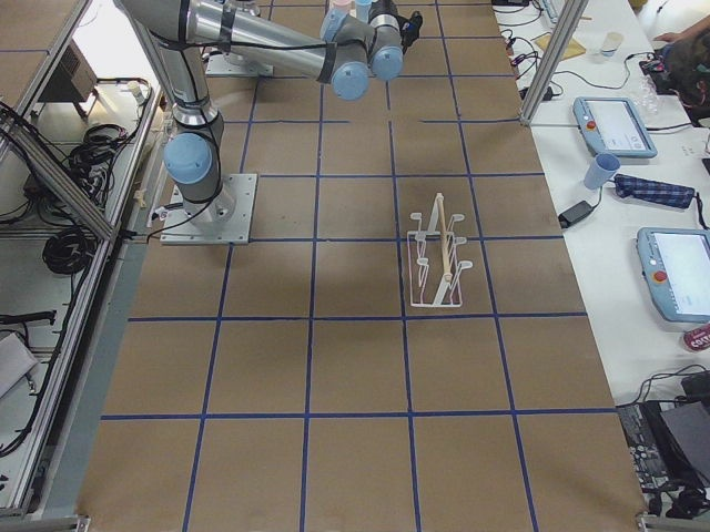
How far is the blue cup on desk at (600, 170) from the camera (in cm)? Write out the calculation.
Physical span ≈ 13.0 cm
Endpoints: (586, 185), (615, 155)
Apparent span = √((615 - 586)² + (185 - 155)²) = 42 px
Focal length ≈ 410 px
Depth = focal length × physical span / apparent span = 410 × 13.0 / 42 = 126.9 cm
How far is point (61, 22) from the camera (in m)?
1.675
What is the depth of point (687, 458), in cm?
86.1
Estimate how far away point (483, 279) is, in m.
1.112
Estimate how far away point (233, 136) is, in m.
1.387
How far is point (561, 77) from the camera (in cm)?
164.5
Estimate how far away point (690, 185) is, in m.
1.358
